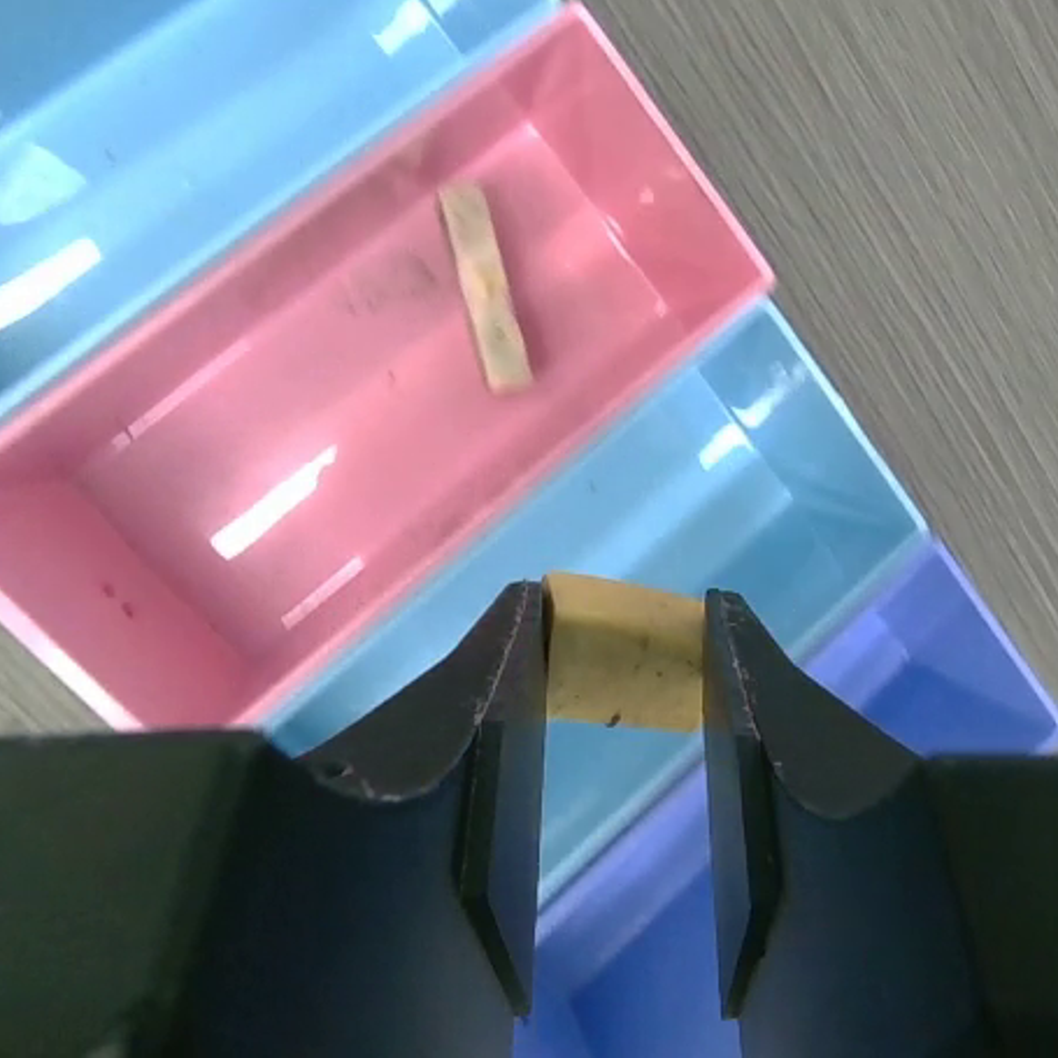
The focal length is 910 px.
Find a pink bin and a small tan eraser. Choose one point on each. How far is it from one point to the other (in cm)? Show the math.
Pink bin: pixel (238, 487), depth ≈ 24.5 cm
Small tan eraser: pixel (466, 210), depth ≈ 23.7 cm
Gap across the image ≈ 9.6 cm
Depth gap = 24.5 - 23.7 = 0.8 cm
Total distance = sqrt(gap across the image^2 + depth gap^2) = sqrt(9.6^2 + 0.8^2) = 9.6 cm
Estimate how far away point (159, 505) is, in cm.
23.9
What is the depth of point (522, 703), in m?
0.10
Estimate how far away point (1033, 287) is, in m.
0.31
